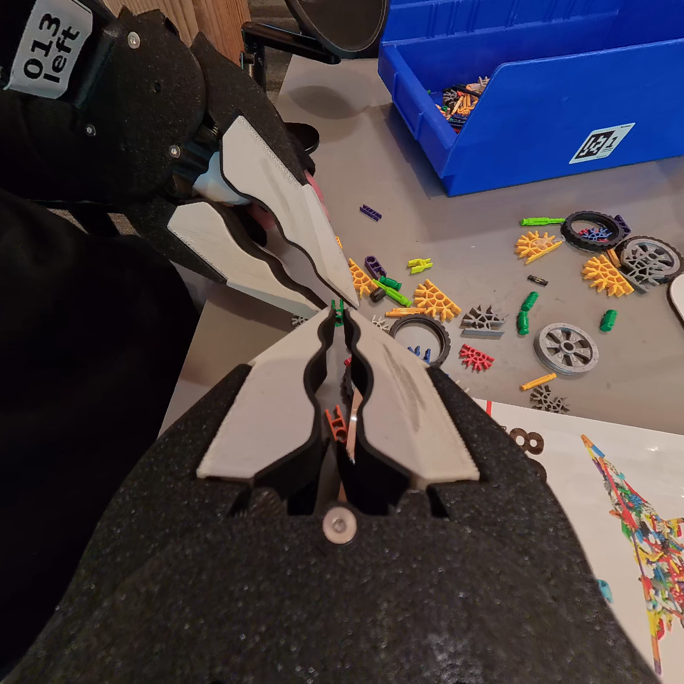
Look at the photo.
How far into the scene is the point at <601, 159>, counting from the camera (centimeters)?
27.7
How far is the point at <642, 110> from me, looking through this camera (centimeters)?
23.5
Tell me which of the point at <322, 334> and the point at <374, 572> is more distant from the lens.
point at <322, 334>
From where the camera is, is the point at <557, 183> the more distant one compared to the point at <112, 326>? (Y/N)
Y
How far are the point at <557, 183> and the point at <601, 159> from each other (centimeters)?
4.2
